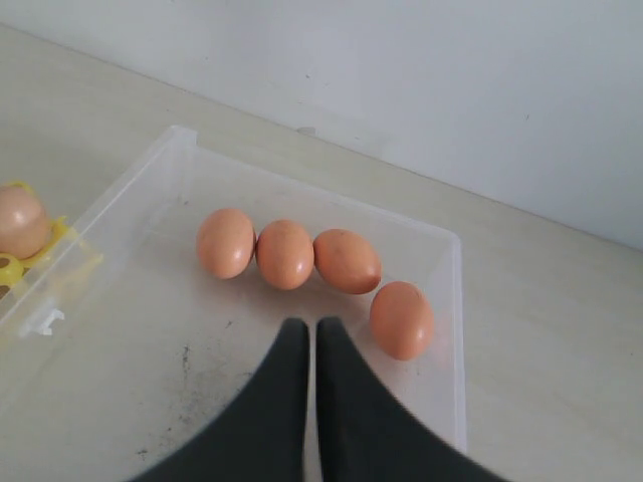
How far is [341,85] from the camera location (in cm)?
51.4

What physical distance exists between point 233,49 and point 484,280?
0.35m

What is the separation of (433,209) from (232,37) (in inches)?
10.91

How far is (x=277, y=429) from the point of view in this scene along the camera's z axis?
0.07 metres

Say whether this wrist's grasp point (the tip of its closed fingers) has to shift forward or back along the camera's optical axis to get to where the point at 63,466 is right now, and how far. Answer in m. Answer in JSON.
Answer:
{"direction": "forward", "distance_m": 0.137}

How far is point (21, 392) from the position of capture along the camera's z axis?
0.923 ft

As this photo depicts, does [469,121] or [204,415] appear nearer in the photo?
[204,415]

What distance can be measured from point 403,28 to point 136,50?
1.021 ft

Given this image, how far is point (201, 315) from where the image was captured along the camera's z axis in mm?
345

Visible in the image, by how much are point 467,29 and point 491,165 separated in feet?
0.47

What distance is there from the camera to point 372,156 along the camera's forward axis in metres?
0.55

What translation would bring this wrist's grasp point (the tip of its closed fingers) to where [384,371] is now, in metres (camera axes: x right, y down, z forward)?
(0.045, 0.073, 0.223)

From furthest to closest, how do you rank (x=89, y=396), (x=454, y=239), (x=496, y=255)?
(x=496, y=255), (x=454, y=239), (x=89, y=396)

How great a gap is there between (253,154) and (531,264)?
0.30 metres

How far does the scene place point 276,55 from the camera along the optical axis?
0.52m

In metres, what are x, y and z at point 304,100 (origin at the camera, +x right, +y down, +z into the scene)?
(-0.016, -0.129, 0.539)

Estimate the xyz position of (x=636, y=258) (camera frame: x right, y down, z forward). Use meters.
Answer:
(0.333, 0.041, 0.526)

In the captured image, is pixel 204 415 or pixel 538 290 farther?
pixel 538 290

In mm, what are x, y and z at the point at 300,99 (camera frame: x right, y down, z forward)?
(-21, -130, 539)

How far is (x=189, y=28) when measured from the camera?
535 mm

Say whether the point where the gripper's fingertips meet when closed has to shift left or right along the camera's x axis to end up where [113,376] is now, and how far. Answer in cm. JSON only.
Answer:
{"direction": "left", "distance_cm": 12.3}

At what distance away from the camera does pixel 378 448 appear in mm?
68

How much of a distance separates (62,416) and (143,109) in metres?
0.35

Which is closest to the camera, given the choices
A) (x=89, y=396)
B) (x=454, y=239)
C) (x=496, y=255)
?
(x=89, y=396)

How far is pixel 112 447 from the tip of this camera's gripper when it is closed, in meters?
0.21

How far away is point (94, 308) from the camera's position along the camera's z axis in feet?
1.09
